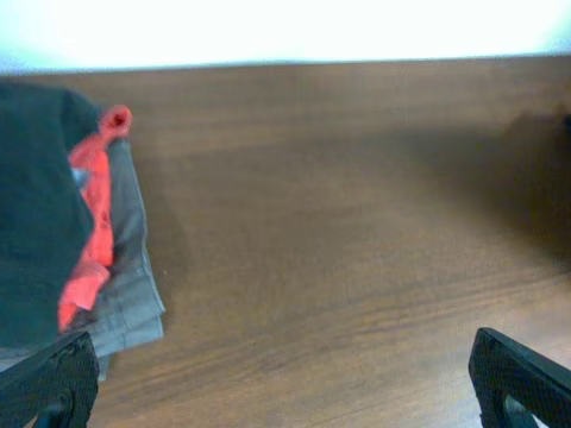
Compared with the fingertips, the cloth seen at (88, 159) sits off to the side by twenty centimetres left.
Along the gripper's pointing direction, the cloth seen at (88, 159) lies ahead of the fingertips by thirty centimetres.
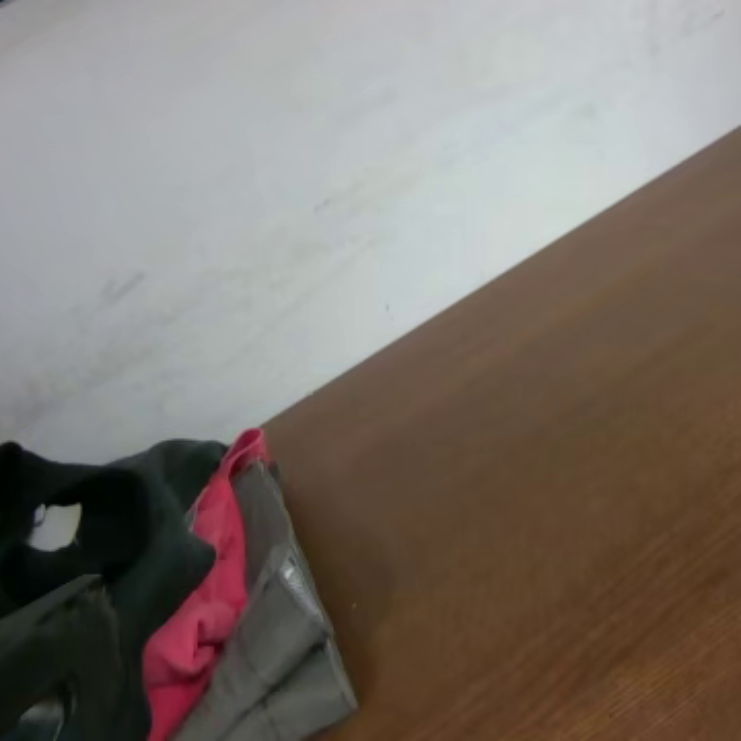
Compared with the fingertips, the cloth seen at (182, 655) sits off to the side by twelve centimetres left.
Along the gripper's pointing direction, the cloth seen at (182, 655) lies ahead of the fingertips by fourteen centimetres.
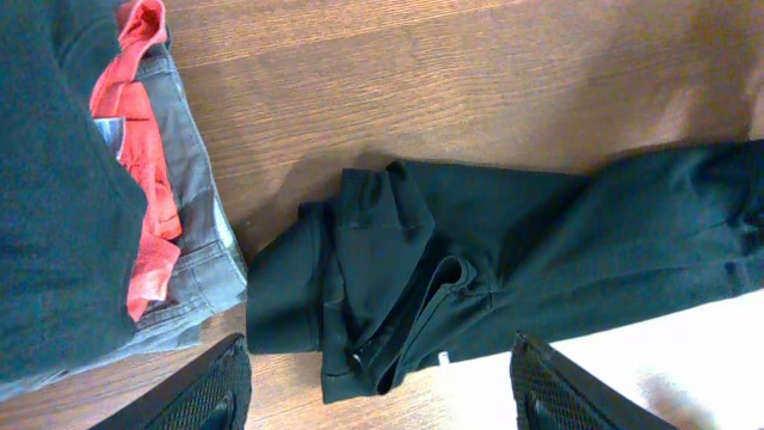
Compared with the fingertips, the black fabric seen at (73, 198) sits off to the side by nineteen centimetres left.
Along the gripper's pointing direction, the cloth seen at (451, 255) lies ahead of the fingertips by twenty-five centimetres.
